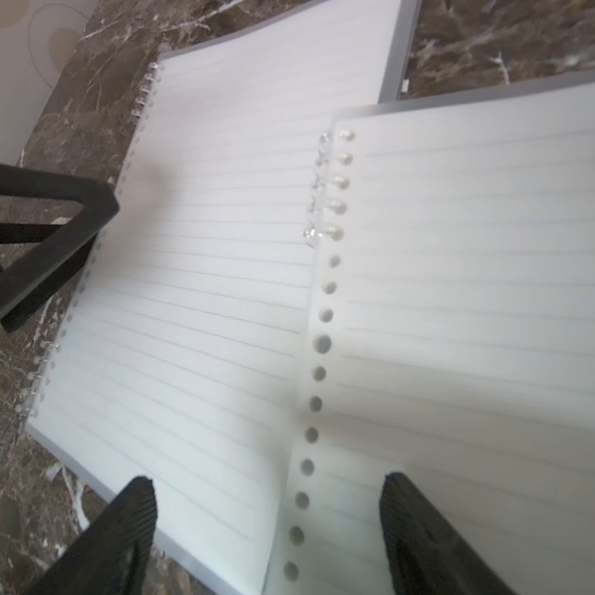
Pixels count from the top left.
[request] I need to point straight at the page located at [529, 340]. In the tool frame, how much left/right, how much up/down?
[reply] Right 76 mm, up 34 mm
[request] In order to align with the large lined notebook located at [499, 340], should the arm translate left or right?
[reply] Right
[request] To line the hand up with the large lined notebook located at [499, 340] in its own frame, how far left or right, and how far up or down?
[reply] Right 69 mm, up 32 mm
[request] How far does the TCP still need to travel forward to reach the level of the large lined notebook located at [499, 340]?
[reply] 24 mm
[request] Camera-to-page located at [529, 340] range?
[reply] 98 mm
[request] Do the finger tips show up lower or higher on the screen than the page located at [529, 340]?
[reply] Lower
